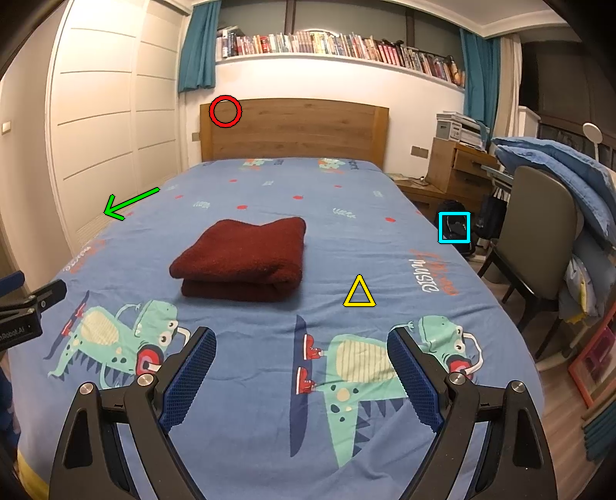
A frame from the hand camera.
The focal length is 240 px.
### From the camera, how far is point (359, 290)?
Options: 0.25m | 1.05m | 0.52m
0.52m

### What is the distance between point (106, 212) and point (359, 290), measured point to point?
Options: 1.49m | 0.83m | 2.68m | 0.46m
1.49m

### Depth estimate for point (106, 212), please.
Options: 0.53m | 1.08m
1.08m

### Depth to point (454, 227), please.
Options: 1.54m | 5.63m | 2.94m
1.54m

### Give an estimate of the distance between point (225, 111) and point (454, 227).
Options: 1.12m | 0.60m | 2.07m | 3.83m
2.07m

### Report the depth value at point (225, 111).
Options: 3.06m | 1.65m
1.65m

